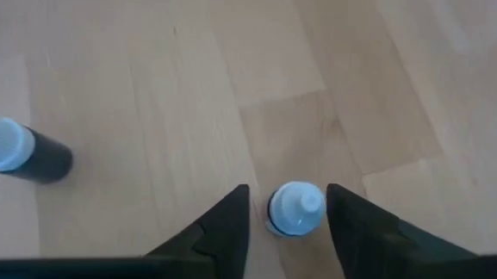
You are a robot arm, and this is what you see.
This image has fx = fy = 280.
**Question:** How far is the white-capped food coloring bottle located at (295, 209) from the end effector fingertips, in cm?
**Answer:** 2.1cm

